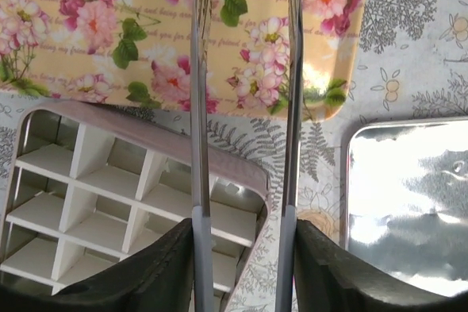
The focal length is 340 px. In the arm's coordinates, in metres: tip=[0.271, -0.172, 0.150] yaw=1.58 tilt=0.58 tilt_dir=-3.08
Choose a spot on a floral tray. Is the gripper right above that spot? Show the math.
Floral tray: pixel (90, 45)
Going straight down, the gripper lands at: (254, 156)
Gap right in the image ≈ -0.125 m
Gap up in the image ≈ 0.086 m
Image right, in the arm's axes = (cos(yaw), sin(yaw)) = (cos(1.58), sin(1.58)) = (-0.009, 1.000)
Image up, in the arm's axes = (-sin(yaw), cos(yaw)) = (-1.000, -0.009)
Move = gap right · image right + gap up · image up = -0.125 · (-0.009, 1.000) + 0.086 · (-1.000, -0.009) = (-0.085, -0.126) m
New position = tip + move = (0.271, -0.172) + (-0.085, -0.126) = (0.186, -0.298) m
Distance to move = √((-0.085)² + (-0.126)²) = 0.152 m
Lined up (within 0.02 m)? 0.152 ≥ 0.02, so no
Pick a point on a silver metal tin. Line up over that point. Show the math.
Silver metal tin: pixel (464, 184)
Going straight down, the gripper lands at: (254, 156)
Gap right in the image ≈ 0.176 m
Gap up in the image ≈ -0.021 m
Image right, in the arm's axes = (cos(yaw), sin(yaw)) = (cos(1.58), sin(1.58)) = (-0.009, 1.000)
Image up, in the arm's axes = (-sin(yaw), cos(yaw)) = (-1.000, -0.009)
Move = gap right · image right + gap up · image up = 0.176 · (-0.009, 1.000) + (-0.021) · (-1.000, -0.009) = (0.019, 0.176) m
New position = tip + move = (0.271, -0.172) + (0.019, 0.176) = (0.290, 0.004) m
Distance to move = √(0.019² + 0.176²) = 0.177 m
Lined up to begin with (within 0.02 m)? 0.177 ≥ 0.02, so no
